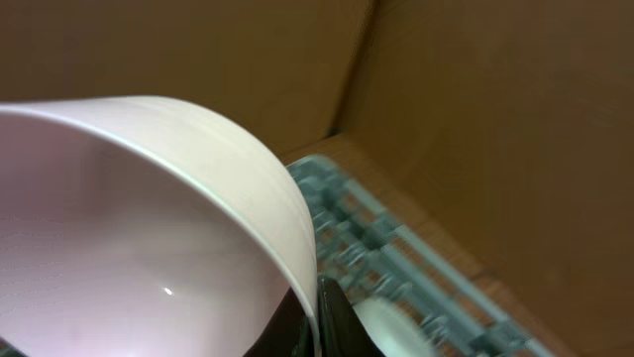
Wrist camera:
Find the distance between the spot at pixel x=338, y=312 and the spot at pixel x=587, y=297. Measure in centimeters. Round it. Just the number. 56
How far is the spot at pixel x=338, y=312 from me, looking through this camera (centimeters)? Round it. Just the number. 7
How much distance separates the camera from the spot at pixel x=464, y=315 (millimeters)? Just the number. 427
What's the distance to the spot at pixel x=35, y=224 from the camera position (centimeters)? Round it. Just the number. 11
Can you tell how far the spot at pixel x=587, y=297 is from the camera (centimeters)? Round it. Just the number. 45
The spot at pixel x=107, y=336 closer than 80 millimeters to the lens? No.
